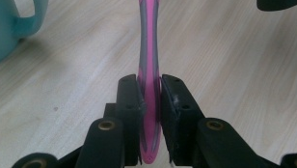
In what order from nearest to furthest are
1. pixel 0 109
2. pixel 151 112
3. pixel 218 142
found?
pixel 218 142, pixel 151 112, pixel 0 109

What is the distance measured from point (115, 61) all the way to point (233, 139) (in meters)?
0.14

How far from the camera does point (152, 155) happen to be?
9.8 centimetres

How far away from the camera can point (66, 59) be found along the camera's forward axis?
0.18 meters

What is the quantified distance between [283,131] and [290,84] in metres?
0.05

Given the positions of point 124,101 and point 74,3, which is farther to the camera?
point 74,3

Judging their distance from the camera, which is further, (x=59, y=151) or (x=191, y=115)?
(x=59, y=151)

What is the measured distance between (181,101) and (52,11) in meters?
0.17

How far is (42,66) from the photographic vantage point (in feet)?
0.57

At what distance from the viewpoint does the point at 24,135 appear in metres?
0.15

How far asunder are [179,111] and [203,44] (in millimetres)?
158

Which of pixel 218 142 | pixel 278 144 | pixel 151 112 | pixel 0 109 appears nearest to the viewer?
pixel 218 142

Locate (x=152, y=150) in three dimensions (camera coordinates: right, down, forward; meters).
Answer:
(0.002, 0.030, 0.097)

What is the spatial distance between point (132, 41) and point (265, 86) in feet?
0.45

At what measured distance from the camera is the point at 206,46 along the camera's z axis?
21.8 centimetres

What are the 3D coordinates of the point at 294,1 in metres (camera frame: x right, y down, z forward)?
(0.074, -0.042, 0.112)

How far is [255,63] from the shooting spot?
22.4 cm

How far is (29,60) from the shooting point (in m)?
0.17

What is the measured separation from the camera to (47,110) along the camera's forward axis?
0.537 ft

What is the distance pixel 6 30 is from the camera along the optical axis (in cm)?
14.9

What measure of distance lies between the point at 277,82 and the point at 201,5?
11.2 centimetres

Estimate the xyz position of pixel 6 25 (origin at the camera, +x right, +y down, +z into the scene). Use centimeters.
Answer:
(-10.7, -4.4, 14.6)
